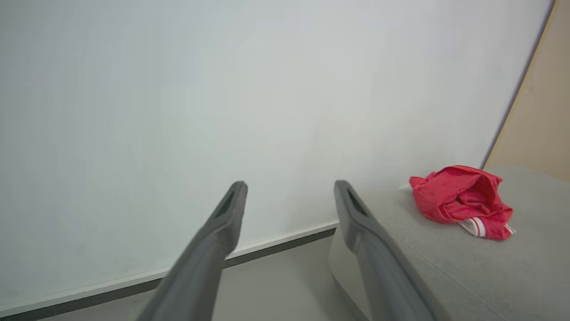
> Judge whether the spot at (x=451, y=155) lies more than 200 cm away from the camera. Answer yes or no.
No
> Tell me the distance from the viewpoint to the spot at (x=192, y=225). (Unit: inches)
24.1 in
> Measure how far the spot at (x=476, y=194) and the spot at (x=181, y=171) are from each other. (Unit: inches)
26.6 in
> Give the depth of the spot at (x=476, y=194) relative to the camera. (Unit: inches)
18.0 in
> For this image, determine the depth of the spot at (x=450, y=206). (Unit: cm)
44.8 cm
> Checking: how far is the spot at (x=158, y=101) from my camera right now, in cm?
45.7 cm
